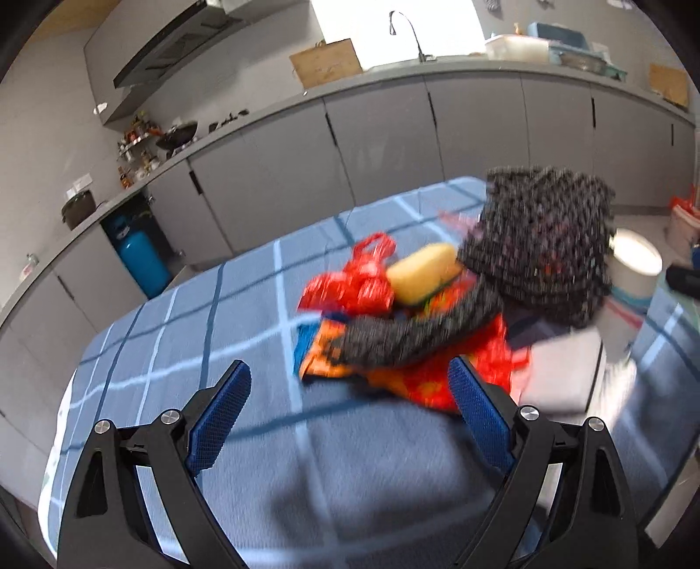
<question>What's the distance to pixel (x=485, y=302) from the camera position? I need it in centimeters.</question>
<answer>12.8 centimeters</answer>
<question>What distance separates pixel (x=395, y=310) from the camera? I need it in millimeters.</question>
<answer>232 millimeters</answer>
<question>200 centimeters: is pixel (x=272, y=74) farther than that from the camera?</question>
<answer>No</answer>
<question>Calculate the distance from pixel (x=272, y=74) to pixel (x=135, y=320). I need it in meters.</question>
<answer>1.677 meters</answer>
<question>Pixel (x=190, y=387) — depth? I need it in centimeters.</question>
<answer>24.2 centimeters</answer>
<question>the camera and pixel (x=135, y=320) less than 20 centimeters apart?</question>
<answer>No</answer>
